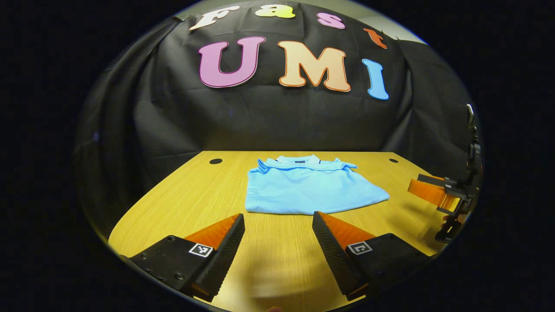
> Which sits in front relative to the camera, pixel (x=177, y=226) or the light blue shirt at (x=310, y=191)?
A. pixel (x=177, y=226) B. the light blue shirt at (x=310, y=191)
A. pixel (x=177, y=226)
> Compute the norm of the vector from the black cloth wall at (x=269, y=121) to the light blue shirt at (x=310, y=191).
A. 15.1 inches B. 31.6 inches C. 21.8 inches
A. 15.1 inches
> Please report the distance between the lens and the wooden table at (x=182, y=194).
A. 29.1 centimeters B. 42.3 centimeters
A. 29.1 centimeters
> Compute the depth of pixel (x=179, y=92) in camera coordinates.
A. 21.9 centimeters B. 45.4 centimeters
B. 45.4 centimeters
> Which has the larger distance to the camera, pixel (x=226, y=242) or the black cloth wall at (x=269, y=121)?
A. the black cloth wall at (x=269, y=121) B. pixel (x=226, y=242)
A. the black cloth wall at (x=269, y=121)
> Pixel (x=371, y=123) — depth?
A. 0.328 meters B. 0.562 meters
B. 0.562 meters
